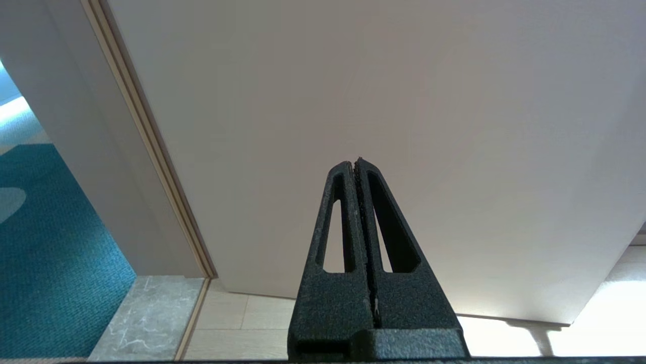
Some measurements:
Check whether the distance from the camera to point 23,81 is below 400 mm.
no
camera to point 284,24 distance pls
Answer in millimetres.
508 mm
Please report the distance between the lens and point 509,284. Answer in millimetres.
768 mm
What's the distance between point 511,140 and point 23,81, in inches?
37.4 in
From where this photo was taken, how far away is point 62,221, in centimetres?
130.9 cm
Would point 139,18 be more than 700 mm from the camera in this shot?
no
